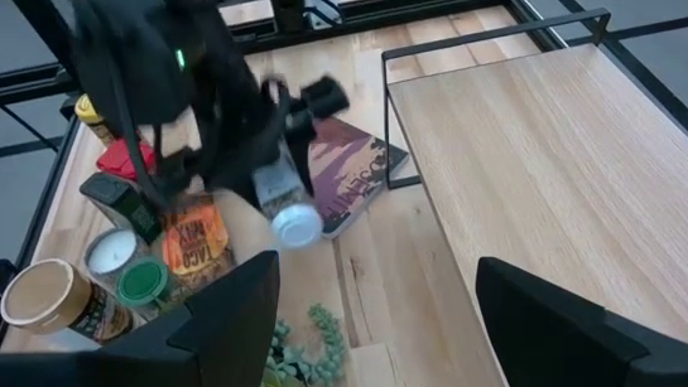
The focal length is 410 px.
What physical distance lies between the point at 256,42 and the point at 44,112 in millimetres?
1730

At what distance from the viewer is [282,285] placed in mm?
427

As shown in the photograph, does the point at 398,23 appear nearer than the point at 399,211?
No

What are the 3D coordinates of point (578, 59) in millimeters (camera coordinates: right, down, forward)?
(211, -120, 366)

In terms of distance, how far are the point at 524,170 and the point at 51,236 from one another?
21.29 inches

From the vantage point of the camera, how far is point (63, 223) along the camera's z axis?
51.2 centimetres

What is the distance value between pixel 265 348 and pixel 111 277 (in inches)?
16.33

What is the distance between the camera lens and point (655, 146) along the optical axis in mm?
297

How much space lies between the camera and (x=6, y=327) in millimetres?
428

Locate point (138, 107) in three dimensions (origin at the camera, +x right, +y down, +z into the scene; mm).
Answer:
(-122, -51, 242)

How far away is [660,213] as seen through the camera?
0.864 ft

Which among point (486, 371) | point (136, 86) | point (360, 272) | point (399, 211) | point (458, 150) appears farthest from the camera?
point (399, 211)

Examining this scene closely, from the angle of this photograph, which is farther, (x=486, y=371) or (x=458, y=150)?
(x=486, y=371)

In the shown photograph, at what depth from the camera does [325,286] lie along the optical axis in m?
0.421

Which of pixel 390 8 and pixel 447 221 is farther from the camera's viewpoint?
pixel 390 8

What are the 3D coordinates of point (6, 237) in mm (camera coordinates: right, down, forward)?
(-1224, 160, 1460)

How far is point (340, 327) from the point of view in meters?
0.393

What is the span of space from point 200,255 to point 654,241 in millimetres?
407

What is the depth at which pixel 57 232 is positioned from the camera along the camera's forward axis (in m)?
0.503

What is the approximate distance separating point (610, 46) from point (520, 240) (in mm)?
1930

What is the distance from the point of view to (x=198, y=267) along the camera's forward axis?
17.40 inches

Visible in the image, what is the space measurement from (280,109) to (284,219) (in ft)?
0.275

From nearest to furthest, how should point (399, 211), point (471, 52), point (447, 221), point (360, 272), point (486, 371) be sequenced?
point (447, 221) → point (486, 371) → point (360, 272) → point (399, 211) → point (471, 52)
